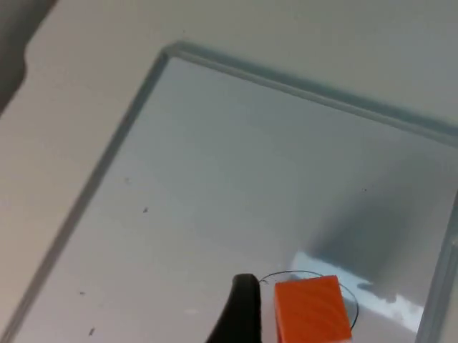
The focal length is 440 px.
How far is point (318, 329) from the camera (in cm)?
34.2
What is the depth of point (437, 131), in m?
0.495
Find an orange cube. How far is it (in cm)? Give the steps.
Location: (310, 314)
Endpoints: (275, 315), (344, 307)
Size in the image = √((344 - 275)² + (315 - 307)²) = 69 px
True size ≈ 5.4 cm
Distance from the camera = focal length · true size / size in the image = 440 · 5.4 / 69 = 34.4 cm
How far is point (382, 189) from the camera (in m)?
0.475
